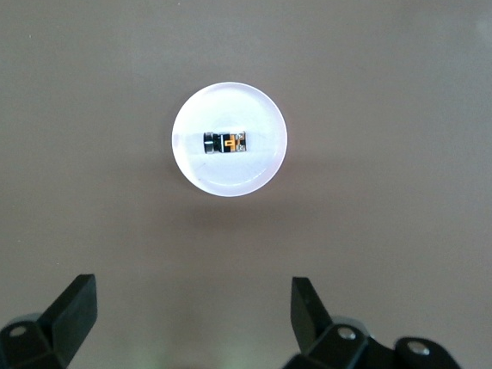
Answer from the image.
| the white plate_width | 18.6 cm |
| the white plate depth | 53.7 cm |
